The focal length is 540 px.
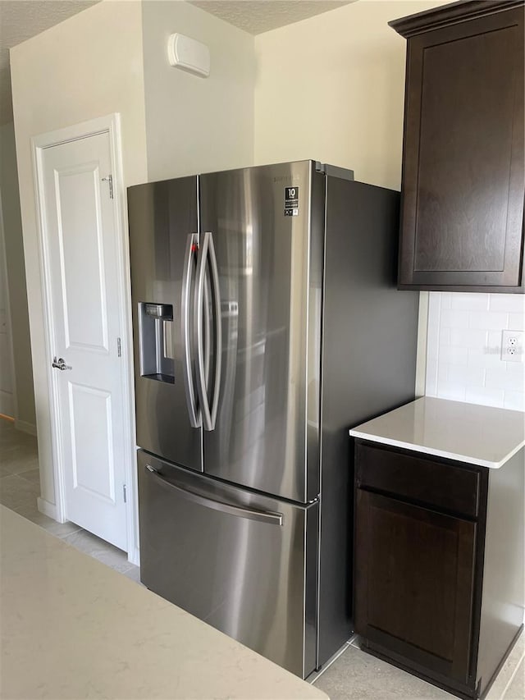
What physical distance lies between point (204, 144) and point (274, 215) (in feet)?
3.48

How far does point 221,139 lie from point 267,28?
63cm

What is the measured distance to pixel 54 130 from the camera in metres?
2.81

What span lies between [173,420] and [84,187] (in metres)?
1.28

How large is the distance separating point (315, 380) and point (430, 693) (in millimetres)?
1209

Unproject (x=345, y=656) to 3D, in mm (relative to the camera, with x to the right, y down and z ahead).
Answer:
(327, 1200, 2135)

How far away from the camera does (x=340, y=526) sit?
2.06 meters

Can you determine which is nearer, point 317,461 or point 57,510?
point 317,461

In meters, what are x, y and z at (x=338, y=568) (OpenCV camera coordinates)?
(0.29, 0.83, 2.07)

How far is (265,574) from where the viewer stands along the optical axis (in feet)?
6.54

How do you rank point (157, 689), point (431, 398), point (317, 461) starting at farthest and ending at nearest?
1. point (431, 398)
2. point (317, 461)
3. point (157, 689)

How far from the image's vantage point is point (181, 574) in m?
2.31

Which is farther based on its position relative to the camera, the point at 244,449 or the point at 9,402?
the point at 9,402

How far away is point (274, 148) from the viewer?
114 inches

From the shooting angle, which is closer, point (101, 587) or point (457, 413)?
point (101, 587)

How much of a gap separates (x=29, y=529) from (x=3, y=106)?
12.9 feet

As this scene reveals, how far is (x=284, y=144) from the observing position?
2.86m

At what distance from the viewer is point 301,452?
186 cm

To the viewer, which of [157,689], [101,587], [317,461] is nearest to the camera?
[157,689]

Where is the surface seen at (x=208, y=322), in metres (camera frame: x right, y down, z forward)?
(-0.20, -0.10, 2.02)

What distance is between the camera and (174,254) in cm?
216

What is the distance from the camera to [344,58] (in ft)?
8.39

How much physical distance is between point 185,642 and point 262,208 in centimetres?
139
